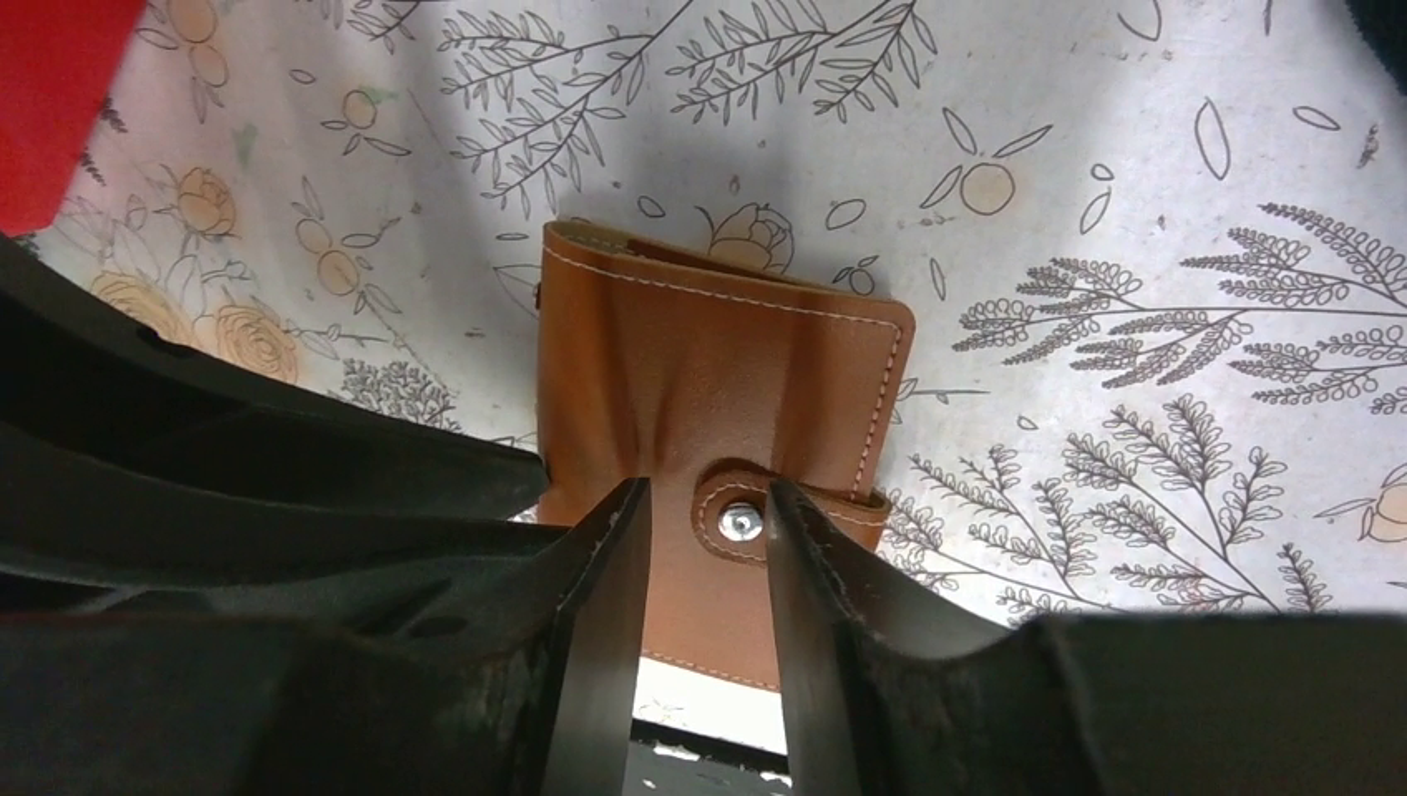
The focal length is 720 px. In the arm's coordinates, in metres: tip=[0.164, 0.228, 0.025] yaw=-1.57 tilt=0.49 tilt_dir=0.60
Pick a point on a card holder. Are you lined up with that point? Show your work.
Card holder: pixel (720, 368)
Going straight down, the gripper lands at: (717, 474)
Error right in the picture ~ 0.000 m
Error up in the picture ~ 0.025 m
Picture right, in the arm's axes = (cos(yaw), sin(yaw)) = (cos(-1.57), sin(-1.57)) = (0.001, -1.000)
Picture up, in the arm's axes = (-sin(yaw), cos(yaw)) = (1.000, 0.001)
Move = error right * picture right + error up * picture up = 0.000 * (0.001, -1.000) + 0.025 * (1.000, 0.001) = (0.025, 0.000) m
Target = tip + move = (0.164, 0.228) + (0.025, 0.000) = (0.189, 0.228) m
Length of the move = sqrt(0.025**2 + 0.000**2) = 0.025 m
Lined up (within 0.02 m)? 0.025 >= 0.02, so no
